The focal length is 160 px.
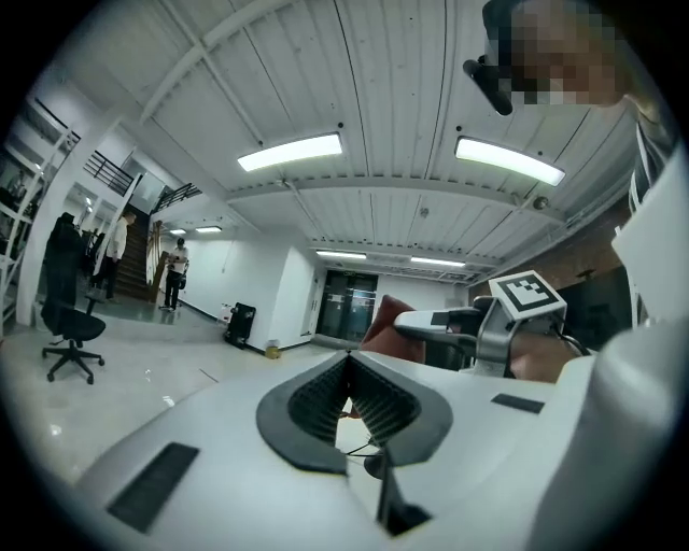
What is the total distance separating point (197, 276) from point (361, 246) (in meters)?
4.665

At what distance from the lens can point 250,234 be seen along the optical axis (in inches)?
146.68

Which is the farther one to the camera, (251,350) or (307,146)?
(251,350)

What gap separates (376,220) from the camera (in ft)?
9.617

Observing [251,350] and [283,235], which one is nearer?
[251,350]

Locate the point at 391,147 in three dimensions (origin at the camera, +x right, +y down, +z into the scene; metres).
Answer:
(0.515, -1.407, 1.525)

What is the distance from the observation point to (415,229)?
296.9 cm

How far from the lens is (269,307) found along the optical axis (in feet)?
10.084

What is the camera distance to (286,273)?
133.60 inches

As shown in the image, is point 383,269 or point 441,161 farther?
point 383,269

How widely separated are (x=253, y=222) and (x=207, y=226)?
1395mm

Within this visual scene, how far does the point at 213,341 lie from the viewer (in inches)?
102.25

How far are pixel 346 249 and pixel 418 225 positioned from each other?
1784 millimetres

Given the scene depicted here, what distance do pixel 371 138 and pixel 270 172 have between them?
5.083 ft

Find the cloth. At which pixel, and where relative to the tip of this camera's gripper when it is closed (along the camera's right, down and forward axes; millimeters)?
(390,324), offset (56, 21, 113)

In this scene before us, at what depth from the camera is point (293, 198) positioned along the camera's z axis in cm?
263.5

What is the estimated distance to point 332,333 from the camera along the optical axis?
16.459 ft

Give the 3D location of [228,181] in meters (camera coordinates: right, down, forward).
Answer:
(-2.044, -1.609, 2.262)
